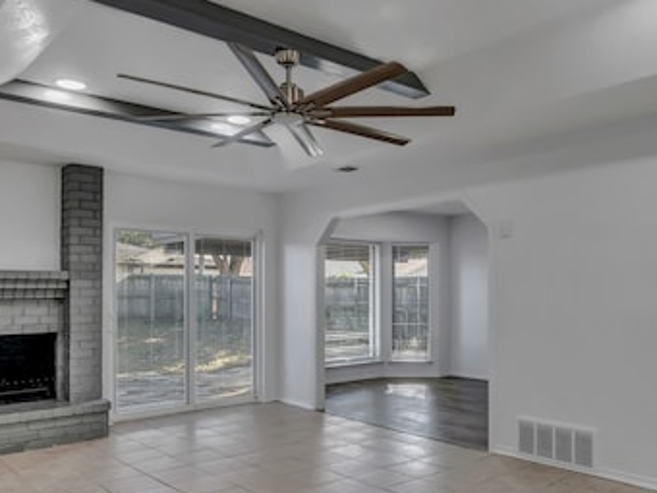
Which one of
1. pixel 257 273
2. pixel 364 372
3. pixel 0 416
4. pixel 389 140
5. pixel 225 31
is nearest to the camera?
pixel 225 31

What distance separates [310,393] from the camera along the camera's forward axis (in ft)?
23.4

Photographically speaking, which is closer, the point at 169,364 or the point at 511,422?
the point at 511,422

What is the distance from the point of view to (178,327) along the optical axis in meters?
6.89

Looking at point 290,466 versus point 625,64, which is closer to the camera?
point 625,64

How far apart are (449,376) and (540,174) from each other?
17.3ft

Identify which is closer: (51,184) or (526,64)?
(526,64)

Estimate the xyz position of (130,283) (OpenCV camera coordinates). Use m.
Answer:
(-2.08, 0.40, 6.65)

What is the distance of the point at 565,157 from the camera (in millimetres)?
4728

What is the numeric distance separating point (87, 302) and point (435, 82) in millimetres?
3901

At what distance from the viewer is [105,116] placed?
17.2 ft

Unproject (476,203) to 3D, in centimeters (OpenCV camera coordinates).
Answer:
(131, -37, 539)

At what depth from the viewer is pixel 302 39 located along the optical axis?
3.68 meters

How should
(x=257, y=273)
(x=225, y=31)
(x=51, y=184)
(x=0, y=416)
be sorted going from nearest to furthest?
1. (x=225, y=31)
2. (x=0, y=416)
3. (x=51, y=184)
4. (x=257, y=273)

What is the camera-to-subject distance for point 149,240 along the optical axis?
6.80 metres

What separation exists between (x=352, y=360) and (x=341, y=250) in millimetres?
1684

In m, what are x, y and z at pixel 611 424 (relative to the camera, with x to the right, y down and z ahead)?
(2.06, 1.29, 4.30)

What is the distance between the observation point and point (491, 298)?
5145mm

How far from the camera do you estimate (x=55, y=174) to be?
623 centimetres

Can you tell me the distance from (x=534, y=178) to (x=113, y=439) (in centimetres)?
438

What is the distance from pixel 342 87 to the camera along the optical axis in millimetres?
3281

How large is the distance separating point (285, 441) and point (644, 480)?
116 inches

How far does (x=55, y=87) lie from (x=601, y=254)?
4.27m
